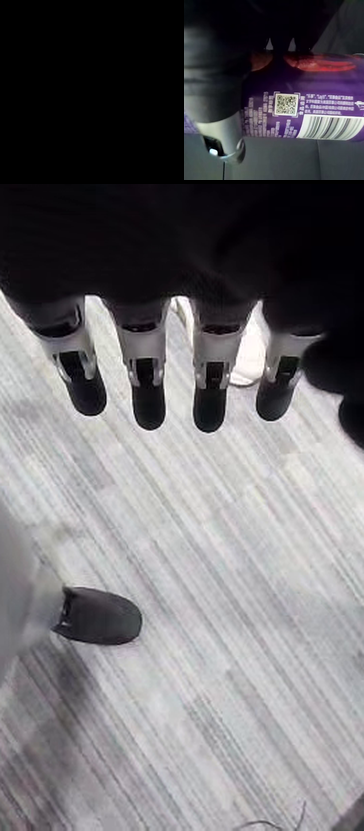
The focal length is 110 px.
Is point (330, 126) less than 20 centimetres out from the lens? True or false?
true
What depth does the camera see point (313, 65) at in cm? A rough figure will do.
8
How far does the camera sit from the purple chips can @ (314, 109) in cm? A rough figure will do.
8
How far off is point (351, 125) from whoever took this picture in cm? A rough figure will do.
8
